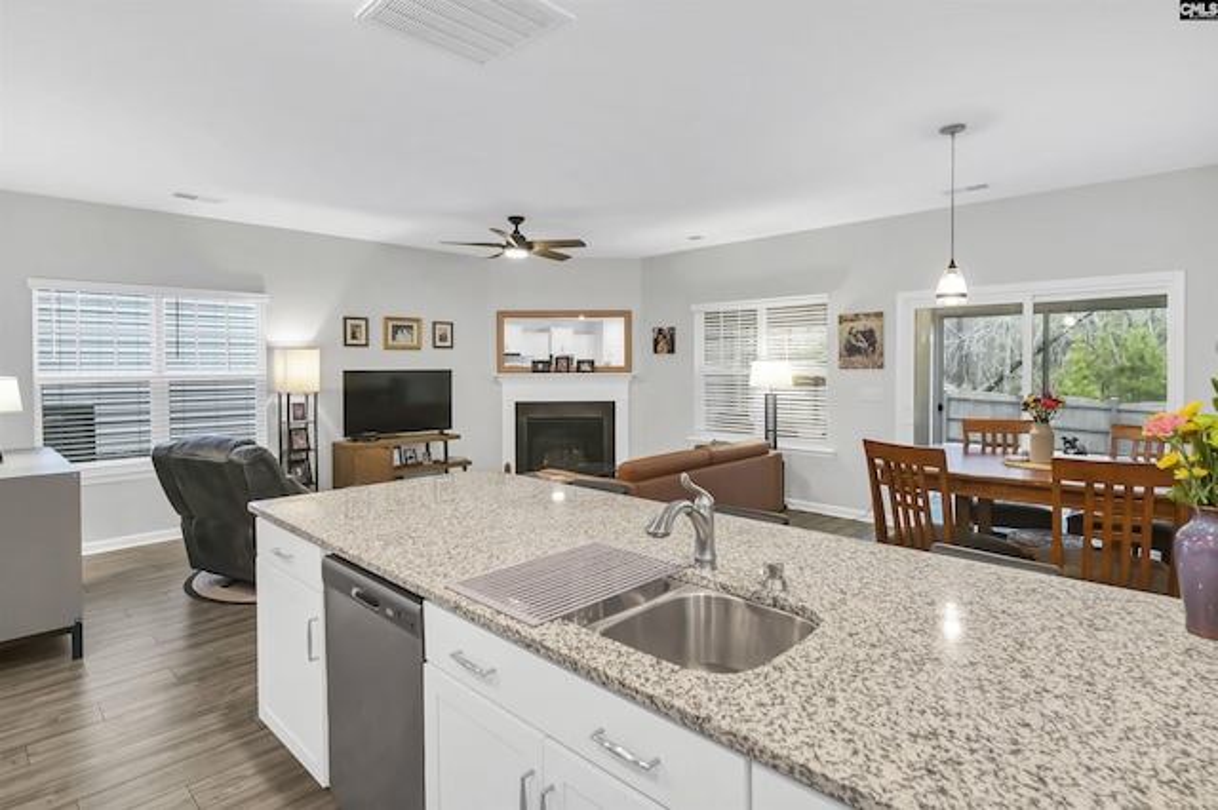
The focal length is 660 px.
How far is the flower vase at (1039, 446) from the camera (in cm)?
351.0
